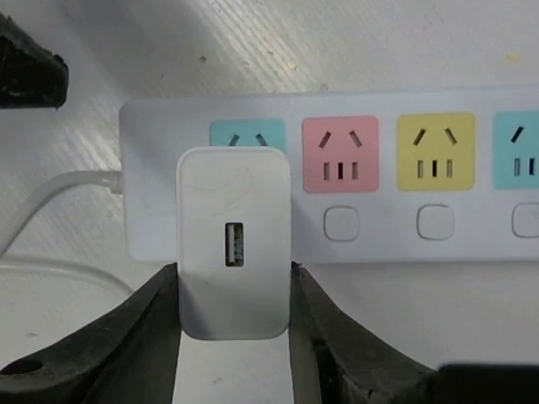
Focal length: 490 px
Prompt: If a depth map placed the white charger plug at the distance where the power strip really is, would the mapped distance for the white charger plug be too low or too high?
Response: too high

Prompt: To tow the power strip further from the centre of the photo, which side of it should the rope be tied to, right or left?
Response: right

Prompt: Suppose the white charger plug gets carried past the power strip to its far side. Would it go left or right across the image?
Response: right

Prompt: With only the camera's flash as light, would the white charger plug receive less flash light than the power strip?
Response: no

